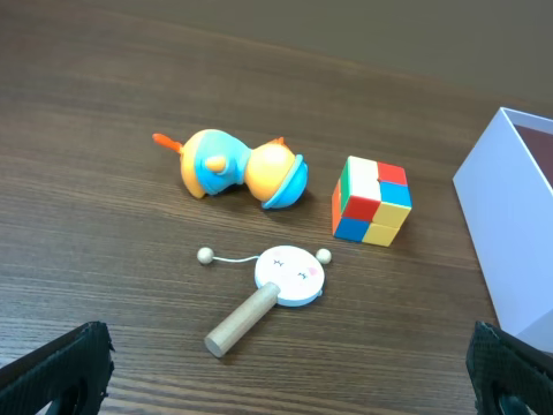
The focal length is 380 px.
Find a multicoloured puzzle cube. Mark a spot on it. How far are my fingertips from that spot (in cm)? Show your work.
Where the fingertips would meet: pixel (287, 341), depth: about 9.5 cm
Multicoloured puzzle cube: pixel (371, 200), depth: about 28.2 cm
Forward = object depth - fingertip depth = 28.2 - 9.5 = 18.7 cm
Right of the fingertips: about 6.1 cm
Down from the fingertips: about -4.0 cm
Distance = sqrt(forward^2 + right^2 + down^2) = sqrt(18.7^2 + 6.1^2 + (-4.0)^2) = 20.1 cm
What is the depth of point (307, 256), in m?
0.282
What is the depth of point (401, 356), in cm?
25.0
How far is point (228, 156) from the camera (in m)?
0.289
